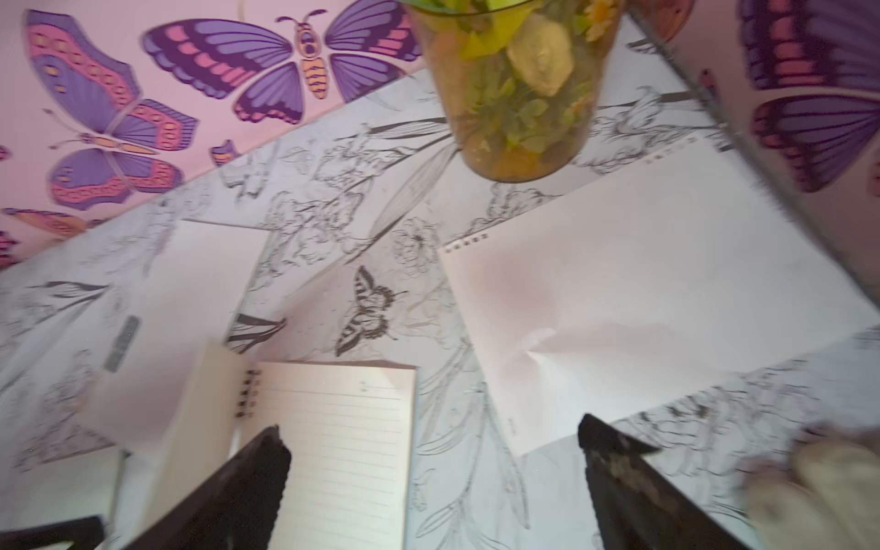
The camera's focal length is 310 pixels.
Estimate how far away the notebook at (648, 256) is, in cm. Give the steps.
Real size ≈ 18.1 cm
Edges: (617, 170), (698, 390)
Apparent size = √((698 - 617)² + (390 - 170)²) = 234 px
Depth = focal length × real size / apparent size = 310 × 18.1 / 234 = 24.0 cm
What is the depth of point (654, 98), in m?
0.304
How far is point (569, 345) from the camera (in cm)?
25.3
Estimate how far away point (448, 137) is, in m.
0.370
